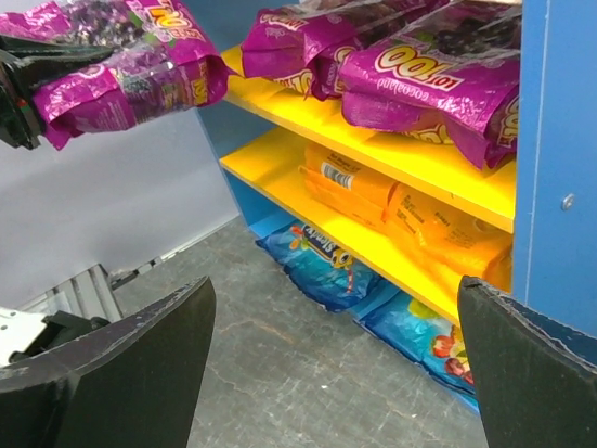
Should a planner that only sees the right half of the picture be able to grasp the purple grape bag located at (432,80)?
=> yes
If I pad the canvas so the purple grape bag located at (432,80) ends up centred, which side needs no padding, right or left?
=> left
